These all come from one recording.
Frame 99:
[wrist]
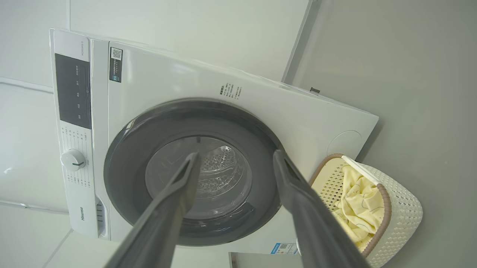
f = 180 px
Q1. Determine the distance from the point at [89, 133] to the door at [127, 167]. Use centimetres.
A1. roughly 11.5 cm

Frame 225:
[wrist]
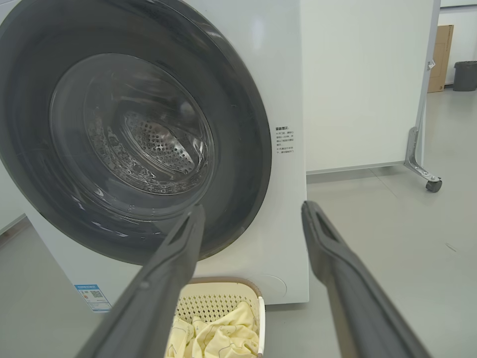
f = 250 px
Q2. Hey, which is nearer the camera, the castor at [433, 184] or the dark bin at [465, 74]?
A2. the castor

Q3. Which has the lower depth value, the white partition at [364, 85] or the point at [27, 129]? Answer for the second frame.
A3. the point at [27, 129]

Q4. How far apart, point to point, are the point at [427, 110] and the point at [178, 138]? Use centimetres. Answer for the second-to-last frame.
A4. roughly 57.3 cm

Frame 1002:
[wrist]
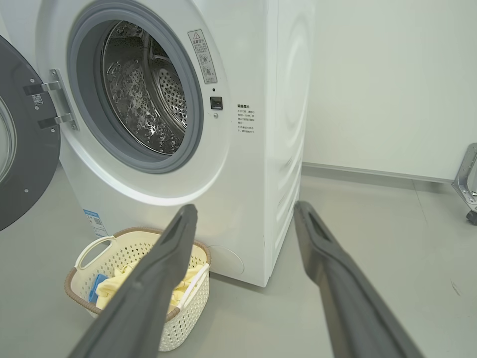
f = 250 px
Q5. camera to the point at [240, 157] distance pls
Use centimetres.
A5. roughly 43.2 cm

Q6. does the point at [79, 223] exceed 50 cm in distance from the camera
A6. yes

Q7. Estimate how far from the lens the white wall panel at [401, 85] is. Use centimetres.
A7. roughly 81.8 cm

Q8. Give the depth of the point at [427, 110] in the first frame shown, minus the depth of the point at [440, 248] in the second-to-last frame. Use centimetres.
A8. -27.6 cm

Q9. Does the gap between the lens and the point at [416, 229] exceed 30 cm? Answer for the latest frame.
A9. yes

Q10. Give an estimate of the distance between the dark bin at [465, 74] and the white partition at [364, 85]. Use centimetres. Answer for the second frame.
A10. roughly 276.7 cm

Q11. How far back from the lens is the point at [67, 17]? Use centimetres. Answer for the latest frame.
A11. roughly 44.1 cm

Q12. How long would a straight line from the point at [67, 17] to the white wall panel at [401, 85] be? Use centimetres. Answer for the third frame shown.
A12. roughly 94.9 cm

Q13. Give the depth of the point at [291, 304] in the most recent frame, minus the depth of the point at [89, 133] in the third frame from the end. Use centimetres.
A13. 15.6 cm

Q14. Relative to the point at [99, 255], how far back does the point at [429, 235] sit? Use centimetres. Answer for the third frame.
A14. roughly 16.5 cm

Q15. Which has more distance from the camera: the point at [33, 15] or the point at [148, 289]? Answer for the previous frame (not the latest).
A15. the point at [33, 15]

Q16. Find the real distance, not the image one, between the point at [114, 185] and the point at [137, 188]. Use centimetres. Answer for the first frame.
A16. roughly 5.4 cm

